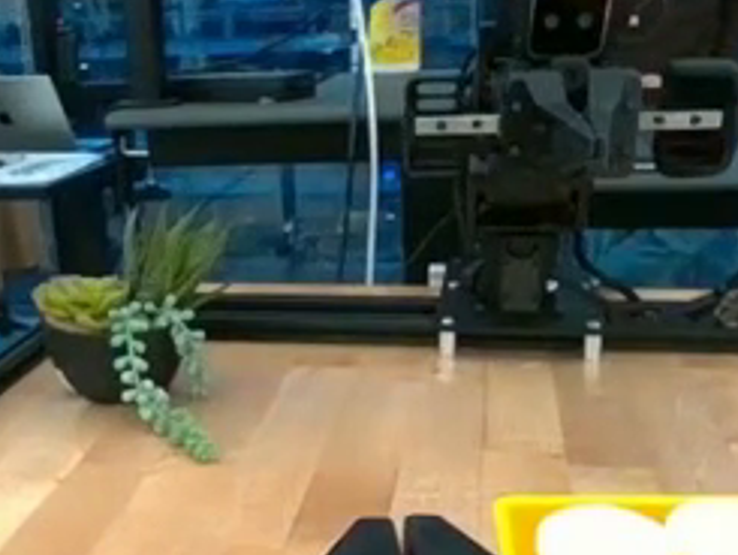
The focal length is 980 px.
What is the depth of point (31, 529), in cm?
51.3
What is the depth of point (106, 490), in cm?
55.3
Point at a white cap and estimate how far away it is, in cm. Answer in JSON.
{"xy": [597, 538], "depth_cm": 35.3}
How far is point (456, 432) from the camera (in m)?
0.610
